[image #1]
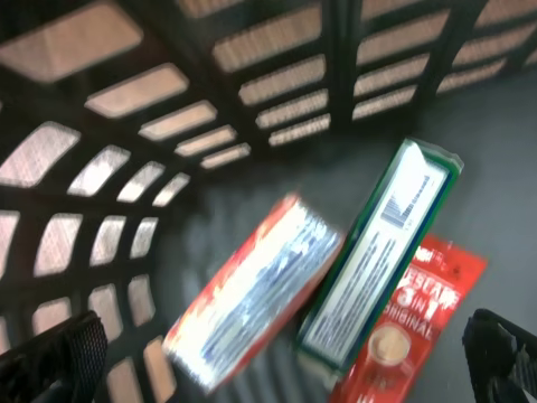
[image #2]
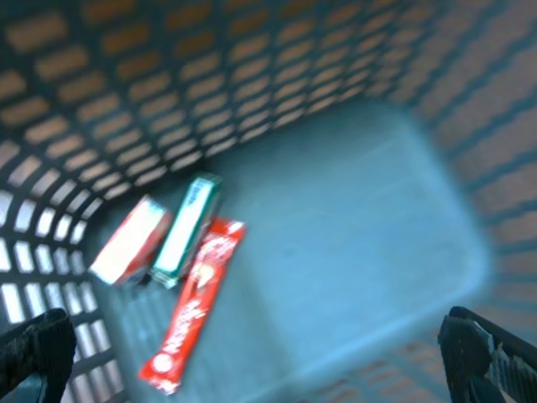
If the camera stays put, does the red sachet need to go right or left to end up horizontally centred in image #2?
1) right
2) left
1
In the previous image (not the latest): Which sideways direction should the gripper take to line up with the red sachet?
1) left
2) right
2
